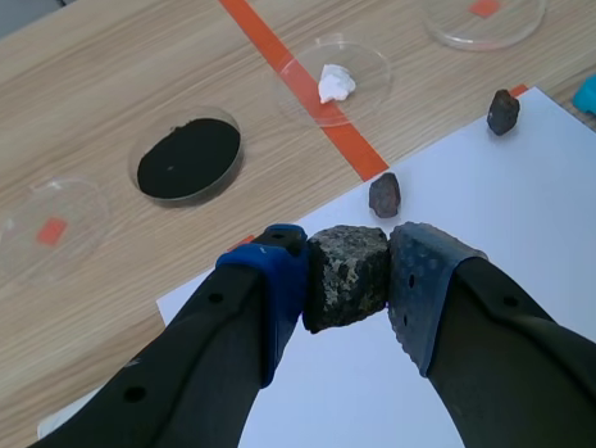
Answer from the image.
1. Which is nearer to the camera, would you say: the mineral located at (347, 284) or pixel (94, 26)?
mineral located at (347, 284)
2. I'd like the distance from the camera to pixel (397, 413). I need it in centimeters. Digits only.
25.7
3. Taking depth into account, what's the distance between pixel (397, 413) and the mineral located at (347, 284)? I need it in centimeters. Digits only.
14.8
